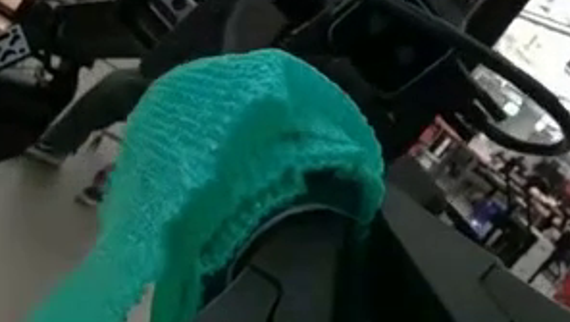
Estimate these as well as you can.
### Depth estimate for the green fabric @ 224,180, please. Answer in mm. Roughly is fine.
99 millimeters

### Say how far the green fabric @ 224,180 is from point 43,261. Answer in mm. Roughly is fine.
2527 millimeters

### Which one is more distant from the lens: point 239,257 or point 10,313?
point 10,313

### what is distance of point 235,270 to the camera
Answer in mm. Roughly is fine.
94 millimeters

